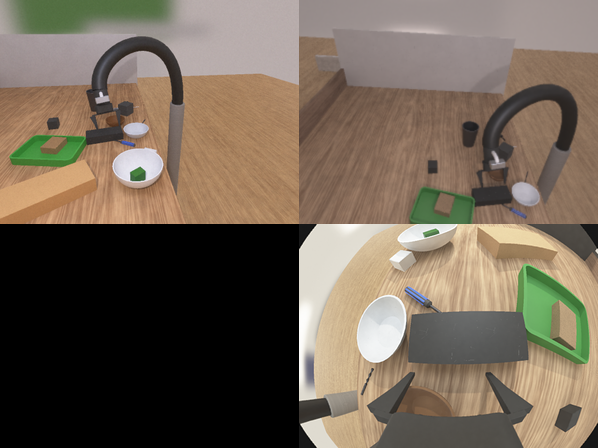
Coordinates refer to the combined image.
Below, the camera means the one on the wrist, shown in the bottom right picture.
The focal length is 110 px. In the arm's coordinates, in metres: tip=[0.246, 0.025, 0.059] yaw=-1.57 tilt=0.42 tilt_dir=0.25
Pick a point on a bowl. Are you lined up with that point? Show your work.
Bowl: pixel (382, 328)
Where the gripper would land: (451, 373)
Gap right in the picture ≈ -0.125 m
Gap up in the picture ≈ 0.069 m
Picture right, in the arm's axes = (cos(yaw), sin(yaw)) = (cos(-1.57), sin(-1.57)) = (0.001, -1.000)
Picture up, in the arm's axes = (-sin(yaw), cos(yaw)) = (1.000, 0.001)
Move = gap right × picture right + gap up × picture up = -0.125 × (0.001, -1.000) + 0.069 × (1.000, 0.001) = (0.069, 0.125) m
Target = tip + move = (0.246, 0.025) + (0.069, 0.125) = (0.315, 0.150) m
Length of the move = √(0.069² + 0.125²) = 0.143 m
Lined up (within 0.02 m)? 0.143 ≥ 0.02, so no
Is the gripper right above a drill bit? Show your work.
Drill bit: pixel (366, 382)
Where the gripper would land: (451, 373)
Gap right in the picture ≈ -0.162 m
Gap up in the picture ≈ -0.035 m
Picture right, in the arm's axes = (cos(yaw), sin(yaw)) = (cos(-1.57), sin(-1.57)) = (0.001, -1.000)
Picture up, in the arm's axes = (-sin(yaw), cos(yaw)) = (1.000, 0.001)
Move = gap right × picture right + gap up × picture up = -0.162 × (0.001, -1.000) + (-0.035) × (1.000, 0.001) = (-0.035, 0.162) m
Target = tip + move = (0.246, 0.025) + (-0.035, 0.162) = (0.211, 0.187) m
Length of the move = √((-0.035)² + 0.162²) = 0.166 m
Lined up (within 0.02 m)? 0.166 ≥ 0.02, so no
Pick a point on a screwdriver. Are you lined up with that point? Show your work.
Screwdriver: pixel (420, 298)
Where the gripper would land: (451, 373)
Gap right in the picture ≈ -0.047 m
Gap up in the picture ≈ 0.112 m
Picture right, in the arm's axes = (cos(yaw), sin(yaw)) = (cos(-1.57), sin(-1.57)) = (0.001, -1.000)
Picture up, in the arm's axes = (-sin(yaw), cos(yaw)) = (1.000, 0.001)
Move = gap right × picture right + gap up × picture up = -0.047 × (0.001, -1.000) + 0.112 × (1.000, 0.001) = (0.112, 0.047) m
Target = tip + move = (0.246, 0.025) + (0.112, 0.047) = (0.358, 0.072) m
Length of the move = √(0.112² + 0.047²) = 0.121 m
Lined up (within 0.02 m)? 0.121 ≥ 0.02, so no
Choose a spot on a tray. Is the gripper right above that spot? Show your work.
Tray: pixel (542, 312)
Where the gripper would land: (451, 373)
Gap right in the picture ≈ 0.168 m
Gap up in the picture ≈ 0.091 m
Picture right, in the arm's axes = (cos(yaw), sin(yaw)) = (cos(-1.57), sin(-1.57)) = (0.001, -1.000)
Picture up, in the arm's axes = (-sin(yaw), cos(yaw)) = (1.000, 0.001)
Move = gap right × picture right + gap up × picture up = 0.168 × (0.001, -1.000) + 0.091 × (1.000, 0.001) = (0.091, -0.168) m
Target = tip + move = (0.246, 0.025) + (0.091, -0.168) = (0.337, -0.143) m
Length of the move = √(0.091² + (-0.168)²) = 0.191 m
Lined up (within 0.02 m)? 0.191 ≥ 0.02, so no
